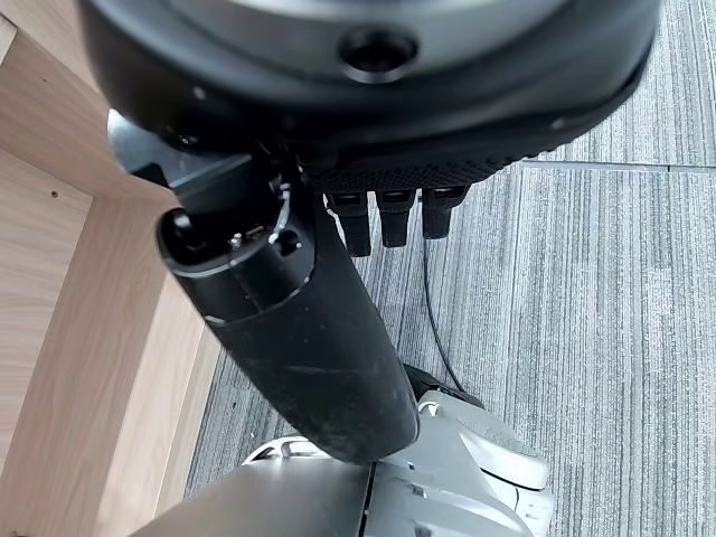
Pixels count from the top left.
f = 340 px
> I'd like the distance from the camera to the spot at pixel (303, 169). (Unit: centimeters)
Looks like 6.3 cm.
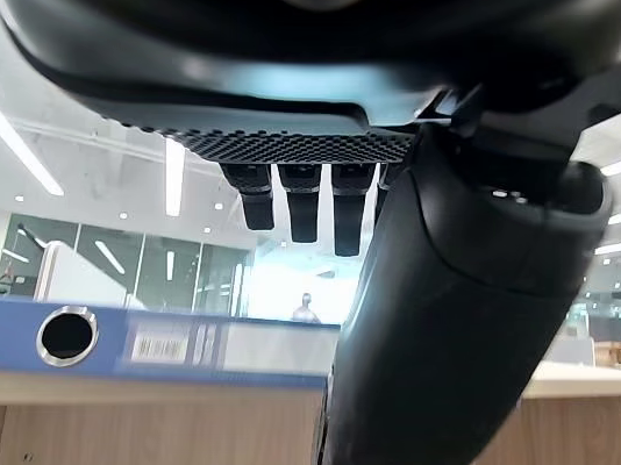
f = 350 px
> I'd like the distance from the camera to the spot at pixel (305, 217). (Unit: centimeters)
Looks like 16.6 cm.
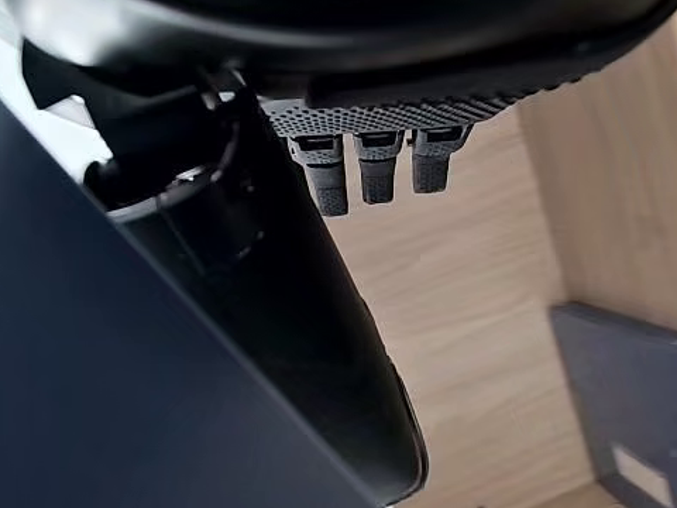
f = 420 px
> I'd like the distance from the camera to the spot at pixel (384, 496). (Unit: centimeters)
Looks like 11.0 cm.
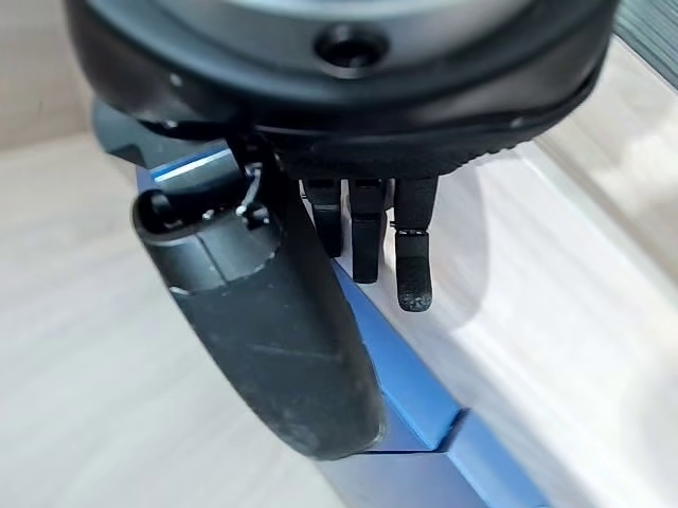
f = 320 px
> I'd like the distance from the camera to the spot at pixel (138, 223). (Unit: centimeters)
Looks like 5.4 cm.
